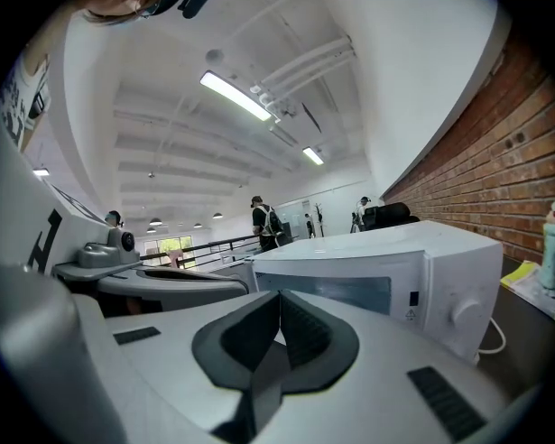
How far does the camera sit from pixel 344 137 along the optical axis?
304.9 cm

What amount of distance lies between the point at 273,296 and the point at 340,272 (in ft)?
0.456

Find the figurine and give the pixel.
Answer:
[553, 245]

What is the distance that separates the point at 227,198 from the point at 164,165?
3.026m

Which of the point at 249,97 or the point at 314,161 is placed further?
the point at 314,161

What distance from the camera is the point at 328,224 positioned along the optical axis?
14.919 ft

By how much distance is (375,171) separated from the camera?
2788mm

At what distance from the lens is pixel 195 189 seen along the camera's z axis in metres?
4.700

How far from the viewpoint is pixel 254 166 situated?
15.569 feet

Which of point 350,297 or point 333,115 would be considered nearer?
point 350,297

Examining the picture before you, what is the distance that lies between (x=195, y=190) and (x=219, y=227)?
1735 mm

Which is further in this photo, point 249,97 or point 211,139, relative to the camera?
point 211,139

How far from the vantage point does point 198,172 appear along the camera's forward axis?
13.322 ft

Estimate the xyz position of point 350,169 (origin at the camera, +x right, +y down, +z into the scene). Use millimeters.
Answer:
(2435, -1776, 4059)

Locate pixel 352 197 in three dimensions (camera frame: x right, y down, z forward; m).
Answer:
(2.457, -0.823, 4.097)

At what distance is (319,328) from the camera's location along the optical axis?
5.8 centimetres

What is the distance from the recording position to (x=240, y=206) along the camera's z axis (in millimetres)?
5723

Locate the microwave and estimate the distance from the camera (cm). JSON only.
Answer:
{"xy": [379, 265], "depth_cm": 15.2}

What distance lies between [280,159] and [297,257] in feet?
14.962
